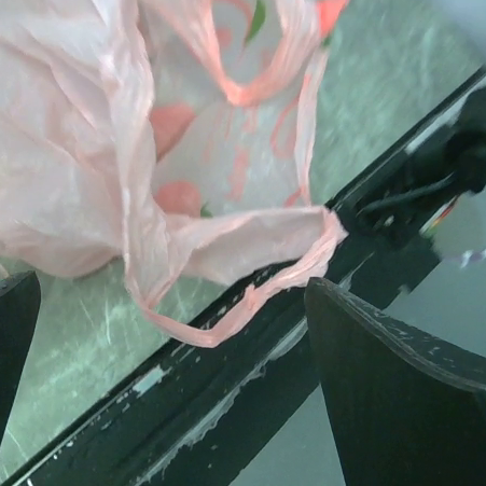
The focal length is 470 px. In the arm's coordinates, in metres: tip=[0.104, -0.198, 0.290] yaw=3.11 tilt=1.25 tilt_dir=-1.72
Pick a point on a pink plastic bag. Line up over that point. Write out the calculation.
Pink plastic bag: at (126, 111)
Where the gripper would land: (80, 352)
Error right in the image ~ -0.005 m, after correcting for the viewing angle (in raw pixels, the point is right of the landing spot)
Error up in the image ~ 0.115 m
Image right, in the arm's axes = (cos(yaw), sin(yaw)) = (cos(3.11), sin(3.11)) = (-1.000, 0.032)
Image up, in the arm's axes = (-sin(yaw), cos(yaw)) = (-0.032, -1.000)
Move = error right * image right + error up * image up = -0.005 * (-1.000, 0.032) + 0.115 * (-0.032, -1.000) = (0.001, -0.115) m
New position = tip + move = (0.104, -0.198) + (0.001, -0.115) = (0.105, -0.313) m
Length of the move = sqrt(0.001**2 + (-0.115)**2) = 0.115 m
Lined up to begin with (within 0.02 m)? 0.115 >= 0.02, so no
